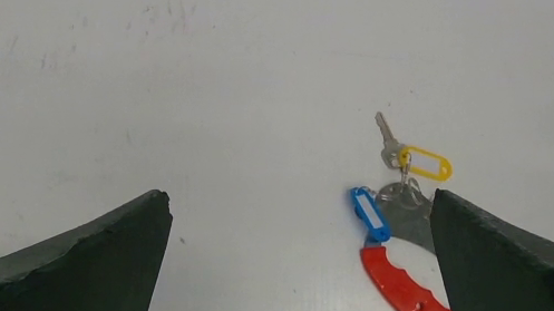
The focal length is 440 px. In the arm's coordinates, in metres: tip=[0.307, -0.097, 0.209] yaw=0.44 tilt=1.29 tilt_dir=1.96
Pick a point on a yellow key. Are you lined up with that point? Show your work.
Yellow key: pixel (426, 163)
Spot straight below the gripper: (252, 270)
Offset right in the picture ≈ 0.144 m
Offset up in the picture ≈ 0.095 m
Picture right, in the arm's axes = (cos(yaw), sin(yaw)) = (cos(0.44), sin(0.44)) = (0.905, 0.426)
Picture up, in the arm's axes = (-sin(yaw), cos(yaw)) = (-0.426, 0.905)
Move = offset right * picture right + offset up * picture up = 0.144 * (0.905, 0.426) + 0.095 * (-0.426, 0.905) = (0.090, 0.147) m
Target = tip + move = (0.307, -0.097) + (0.090, 0.147) = (0.397, 0.050) m
Length of the move = sqrt(0.090^2 + 0.147^2) = 0.172 m
Lined up (within 0.02 m)? 0.172 >= 0.02, so no
